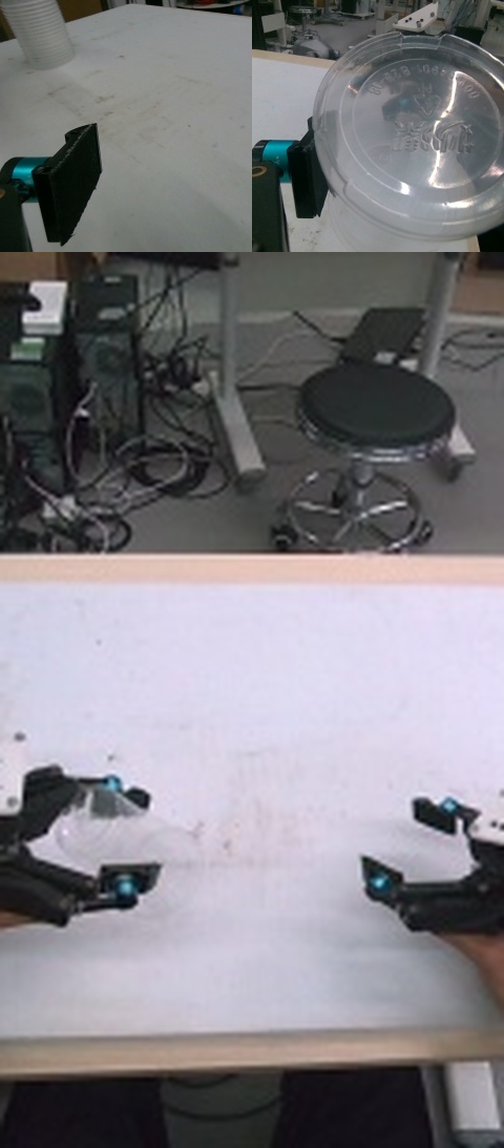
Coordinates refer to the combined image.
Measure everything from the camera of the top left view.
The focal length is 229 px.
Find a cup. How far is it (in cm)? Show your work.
Location: (44, 31)
Opposite edges: (17, 39), (62, 17)
Apparent size = √((62 - 17)² + (39 - 17)²) = 50 px
Real size ≈ 7.0 cm
Distance = focal length × real size / apparent size = 229 × 7.0 / 50 = 32.1 cm
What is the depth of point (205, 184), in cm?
15.3
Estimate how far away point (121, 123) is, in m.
0.214
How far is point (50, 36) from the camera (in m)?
0.317
